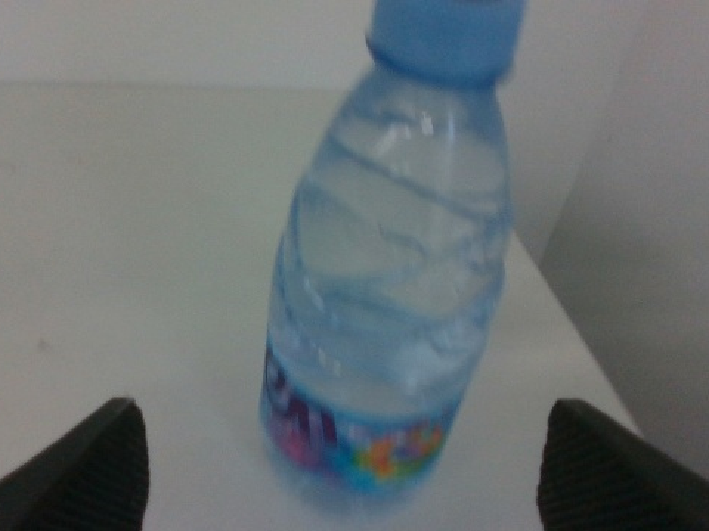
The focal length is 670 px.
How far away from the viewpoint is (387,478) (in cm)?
20.7

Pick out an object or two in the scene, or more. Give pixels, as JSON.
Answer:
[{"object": "blue cap", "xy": [446, 36]}]

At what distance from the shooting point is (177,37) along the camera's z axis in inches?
16.13

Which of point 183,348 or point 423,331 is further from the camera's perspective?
point 183,348

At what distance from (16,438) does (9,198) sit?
0.149 metres

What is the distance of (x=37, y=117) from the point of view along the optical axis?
0.392 metres

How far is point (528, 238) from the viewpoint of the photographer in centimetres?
58.0

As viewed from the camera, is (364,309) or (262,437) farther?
(262,437)

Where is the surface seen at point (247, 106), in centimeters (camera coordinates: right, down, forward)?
(-7.2, -10.6, 44.4)

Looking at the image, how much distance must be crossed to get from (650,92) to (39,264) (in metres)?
0.401

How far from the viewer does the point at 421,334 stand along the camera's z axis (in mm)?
175

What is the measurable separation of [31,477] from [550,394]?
0.802 ft

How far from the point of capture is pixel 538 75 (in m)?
0.478

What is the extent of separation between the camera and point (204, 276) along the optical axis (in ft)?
1.023

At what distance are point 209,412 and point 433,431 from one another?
9.7cm

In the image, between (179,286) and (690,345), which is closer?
(179,286)

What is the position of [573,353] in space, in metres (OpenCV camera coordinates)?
(0.101, 0.041, 0.317)

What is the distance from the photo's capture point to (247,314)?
0.298 m
